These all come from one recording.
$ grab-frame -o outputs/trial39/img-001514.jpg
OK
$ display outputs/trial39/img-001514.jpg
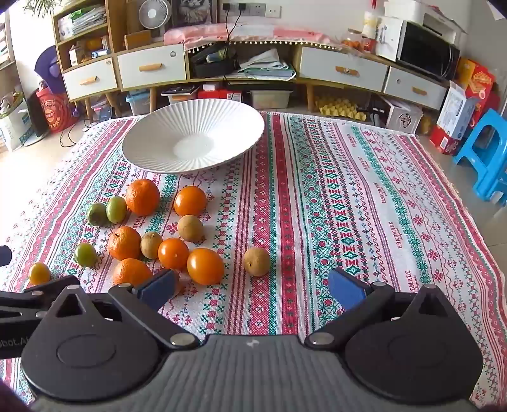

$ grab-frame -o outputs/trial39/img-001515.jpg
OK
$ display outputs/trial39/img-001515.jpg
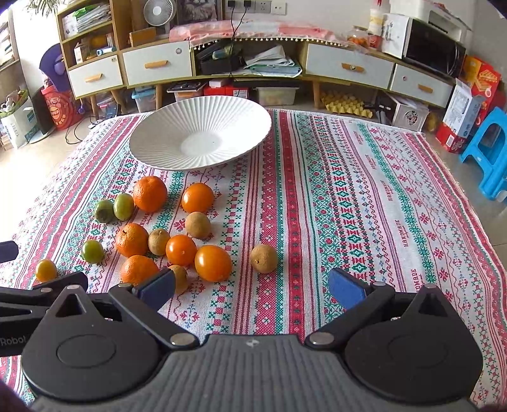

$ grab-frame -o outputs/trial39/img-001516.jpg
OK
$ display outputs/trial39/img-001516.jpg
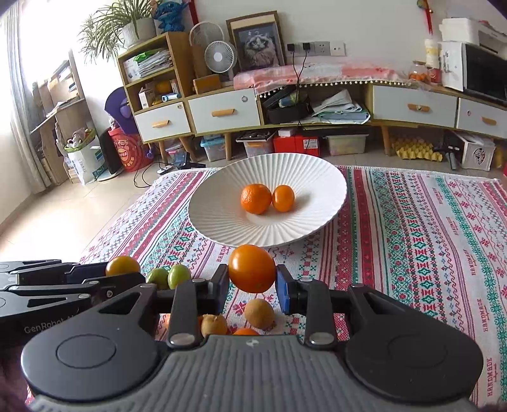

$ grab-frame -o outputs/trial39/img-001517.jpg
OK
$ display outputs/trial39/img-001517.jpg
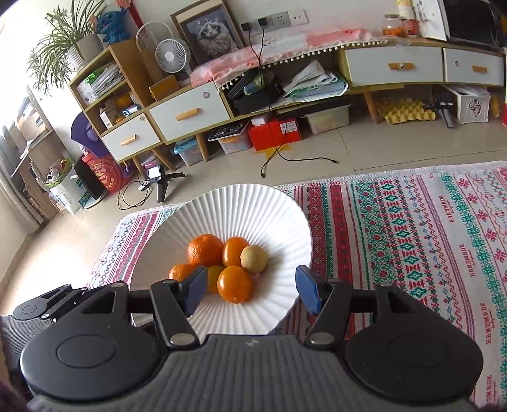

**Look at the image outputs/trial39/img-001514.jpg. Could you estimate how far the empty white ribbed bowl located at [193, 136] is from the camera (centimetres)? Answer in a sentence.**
The empty white ribbed bowl located at [193, 136] sits about 27.3 centimetres away.

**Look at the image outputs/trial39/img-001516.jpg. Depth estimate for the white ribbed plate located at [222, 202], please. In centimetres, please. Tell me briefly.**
25.4 centimetres or so.

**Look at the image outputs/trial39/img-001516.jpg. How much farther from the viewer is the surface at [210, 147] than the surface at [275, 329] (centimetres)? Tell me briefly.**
81.8 centimetres.

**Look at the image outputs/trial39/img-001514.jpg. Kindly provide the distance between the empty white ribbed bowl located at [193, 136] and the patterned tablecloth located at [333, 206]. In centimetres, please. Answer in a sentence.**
It comes to 18.2 centimetres.

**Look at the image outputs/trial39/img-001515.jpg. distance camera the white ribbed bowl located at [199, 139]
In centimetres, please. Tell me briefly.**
Estimated at 26.7 centimetres.

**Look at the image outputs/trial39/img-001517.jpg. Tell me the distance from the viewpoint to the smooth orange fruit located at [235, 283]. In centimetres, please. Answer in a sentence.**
It's roughly 15.4 centimetres from the lens.

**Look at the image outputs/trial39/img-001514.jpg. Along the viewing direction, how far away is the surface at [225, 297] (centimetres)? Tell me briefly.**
Around 15.4 centimetres.

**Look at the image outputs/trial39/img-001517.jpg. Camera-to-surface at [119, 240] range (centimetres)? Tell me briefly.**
30.0 centimetres or so.

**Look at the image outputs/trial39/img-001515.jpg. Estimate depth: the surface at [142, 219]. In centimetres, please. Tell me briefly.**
Depth: 19.9 centimetres.

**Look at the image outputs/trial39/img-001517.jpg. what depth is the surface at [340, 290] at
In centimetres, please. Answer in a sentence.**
The depth is 8.2 centimetres.

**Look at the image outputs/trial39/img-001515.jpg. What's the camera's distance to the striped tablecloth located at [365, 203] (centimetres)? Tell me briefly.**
About 21.0 centimetres from the camera.

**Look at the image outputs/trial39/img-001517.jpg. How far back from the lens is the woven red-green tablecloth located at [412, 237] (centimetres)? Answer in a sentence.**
I'd say 15.4 centimetres.

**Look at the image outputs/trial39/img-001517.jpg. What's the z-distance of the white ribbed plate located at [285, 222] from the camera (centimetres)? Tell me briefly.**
Estimated at 17.7 centimetres.

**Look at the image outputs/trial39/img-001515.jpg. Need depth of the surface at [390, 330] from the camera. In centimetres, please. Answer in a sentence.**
I'd estimate 5.3 centimetres.

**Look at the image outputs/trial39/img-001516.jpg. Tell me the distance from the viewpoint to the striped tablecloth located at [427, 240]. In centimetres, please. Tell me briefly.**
Looks like 17.0 centimetres.

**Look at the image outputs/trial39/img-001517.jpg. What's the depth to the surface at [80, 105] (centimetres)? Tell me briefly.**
Depth: 71.0 centimetres.

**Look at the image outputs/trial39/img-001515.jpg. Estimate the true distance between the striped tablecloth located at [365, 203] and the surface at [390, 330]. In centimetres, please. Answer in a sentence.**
My estimate is 17.8 centimetres.

